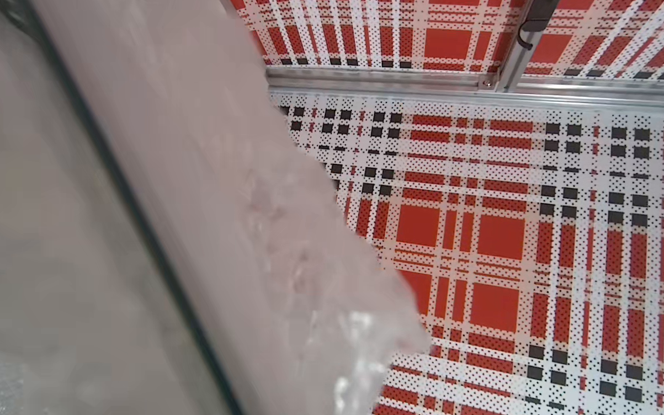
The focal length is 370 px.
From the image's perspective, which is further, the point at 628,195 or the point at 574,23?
the point at 628,195

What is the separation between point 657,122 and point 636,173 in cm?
9.2

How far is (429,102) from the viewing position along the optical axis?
2.497 feet

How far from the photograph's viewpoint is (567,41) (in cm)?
61.2

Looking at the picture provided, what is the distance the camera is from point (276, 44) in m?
0.734

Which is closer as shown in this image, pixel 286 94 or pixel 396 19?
pixel 396 19

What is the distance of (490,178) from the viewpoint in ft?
2.308

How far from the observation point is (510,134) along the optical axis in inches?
28.25

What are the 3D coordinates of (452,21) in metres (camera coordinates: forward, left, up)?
(0.616, -0.186, 0.271)

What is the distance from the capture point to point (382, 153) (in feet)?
2.466

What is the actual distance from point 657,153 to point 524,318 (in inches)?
13.49

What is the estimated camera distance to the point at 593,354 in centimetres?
59.9

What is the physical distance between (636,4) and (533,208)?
11.58 inches

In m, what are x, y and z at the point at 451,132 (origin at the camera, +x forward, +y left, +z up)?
(0.738, -0.225, 0.132)

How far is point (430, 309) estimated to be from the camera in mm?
662

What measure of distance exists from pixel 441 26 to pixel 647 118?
389mm

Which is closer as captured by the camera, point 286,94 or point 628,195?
point 628,195
